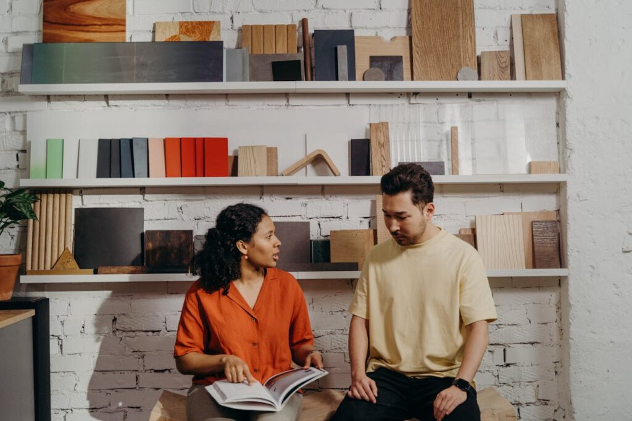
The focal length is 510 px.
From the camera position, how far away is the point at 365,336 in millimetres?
1918

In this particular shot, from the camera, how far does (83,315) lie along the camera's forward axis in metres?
2.46

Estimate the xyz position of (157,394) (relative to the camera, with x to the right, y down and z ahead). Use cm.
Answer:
(-76, 88, 244)

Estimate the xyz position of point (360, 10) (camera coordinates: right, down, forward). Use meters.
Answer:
(0.22, -0.97, 2.49)

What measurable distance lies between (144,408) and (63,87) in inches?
60.9

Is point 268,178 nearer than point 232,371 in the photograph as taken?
No

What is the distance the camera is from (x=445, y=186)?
8.10 feet

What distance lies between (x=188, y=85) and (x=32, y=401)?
1.56m

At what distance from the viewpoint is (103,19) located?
2438mm

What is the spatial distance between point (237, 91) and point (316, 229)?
75 centimetres

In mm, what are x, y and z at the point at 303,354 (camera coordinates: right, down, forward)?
(-46, 546, 1943)

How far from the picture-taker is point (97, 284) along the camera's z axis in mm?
2463

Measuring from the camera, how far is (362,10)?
2488 mm

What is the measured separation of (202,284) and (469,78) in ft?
4.98

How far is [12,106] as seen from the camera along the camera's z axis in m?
2.49

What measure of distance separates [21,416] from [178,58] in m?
1.71

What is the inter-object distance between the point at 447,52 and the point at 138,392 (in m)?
2.18

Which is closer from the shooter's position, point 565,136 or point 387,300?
point 387,300

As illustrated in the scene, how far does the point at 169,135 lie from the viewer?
2469mm

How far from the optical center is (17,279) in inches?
97.4
